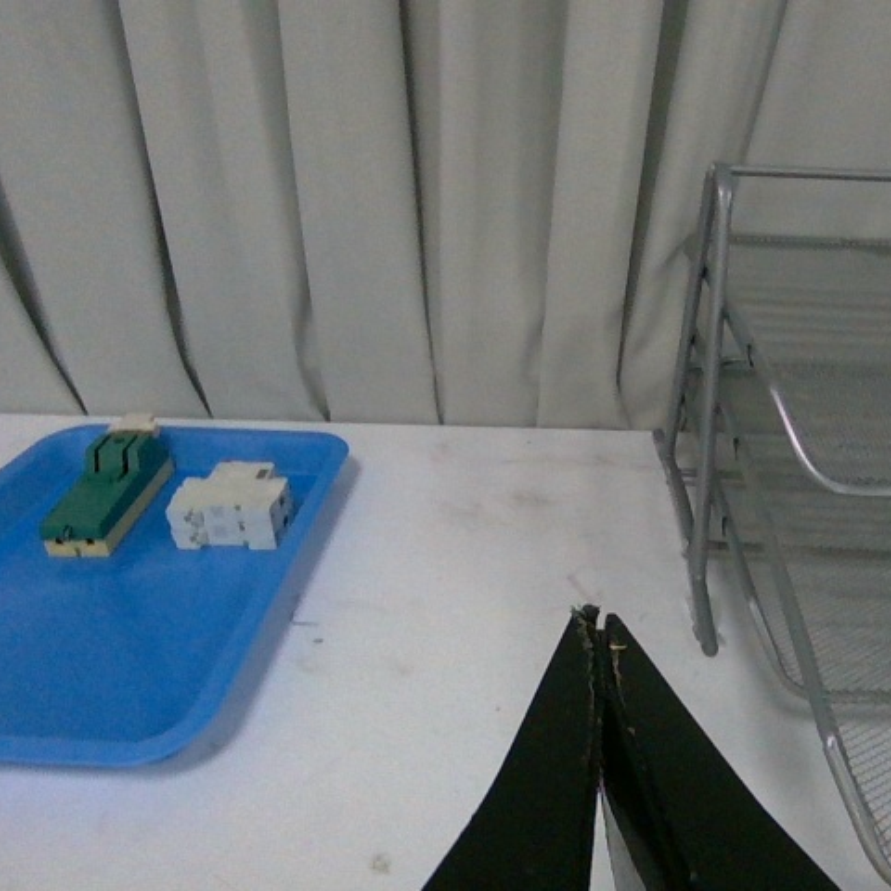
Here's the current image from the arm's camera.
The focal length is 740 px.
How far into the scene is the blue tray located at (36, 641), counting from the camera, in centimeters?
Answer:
about 46 centimeters
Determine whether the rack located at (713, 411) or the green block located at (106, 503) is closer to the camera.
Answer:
the rack
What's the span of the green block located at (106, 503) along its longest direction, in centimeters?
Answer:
about 12 centimeters
